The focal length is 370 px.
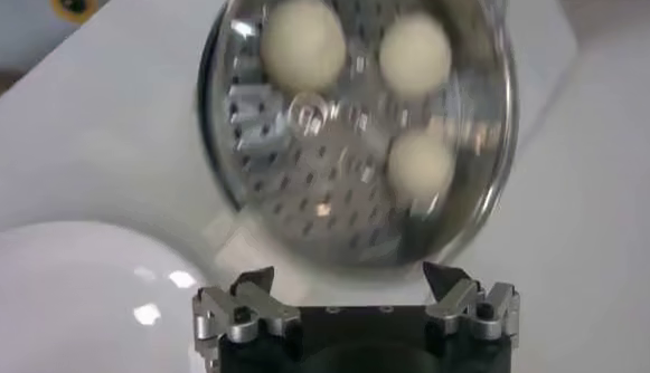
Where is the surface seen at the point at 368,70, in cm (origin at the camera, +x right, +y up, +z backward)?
(4.3, 11.4, -36.2)

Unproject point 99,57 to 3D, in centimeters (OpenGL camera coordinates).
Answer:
(-23.9, 13.7, -39.4)

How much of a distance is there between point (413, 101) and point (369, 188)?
101 millimetres

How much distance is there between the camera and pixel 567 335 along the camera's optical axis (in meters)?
0.444

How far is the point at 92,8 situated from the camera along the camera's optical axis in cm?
81.6

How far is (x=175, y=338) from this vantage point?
0.431 m

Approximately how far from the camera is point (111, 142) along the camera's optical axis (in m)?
0.403

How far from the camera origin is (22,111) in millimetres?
369

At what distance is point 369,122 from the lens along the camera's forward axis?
1.197 ft

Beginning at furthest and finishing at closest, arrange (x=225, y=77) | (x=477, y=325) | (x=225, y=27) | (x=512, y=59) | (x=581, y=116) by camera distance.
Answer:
(x=581, y=116), (x=512, y=59), (x=225, y=77), (x=225, y=27), (x=477, y=325)

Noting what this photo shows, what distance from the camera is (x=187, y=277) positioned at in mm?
423

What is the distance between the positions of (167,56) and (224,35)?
0.192 m

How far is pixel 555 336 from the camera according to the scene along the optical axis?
17.81 inches

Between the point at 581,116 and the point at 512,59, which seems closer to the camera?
the point at 512,59

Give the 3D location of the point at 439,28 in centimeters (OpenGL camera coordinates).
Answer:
(11.5, 15.9, -36.6)

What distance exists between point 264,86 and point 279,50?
3.5 centimetres

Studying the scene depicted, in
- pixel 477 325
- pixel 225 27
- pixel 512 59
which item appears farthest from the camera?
pixel 512 59

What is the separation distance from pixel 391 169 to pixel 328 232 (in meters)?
0.092

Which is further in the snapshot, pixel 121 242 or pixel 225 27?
pixel 121 242

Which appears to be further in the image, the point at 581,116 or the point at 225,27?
the point at 581,116

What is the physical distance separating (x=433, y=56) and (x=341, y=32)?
0.320 ft

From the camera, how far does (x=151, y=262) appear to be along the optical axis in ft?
1.349

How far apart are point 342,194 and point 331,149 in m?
0.046
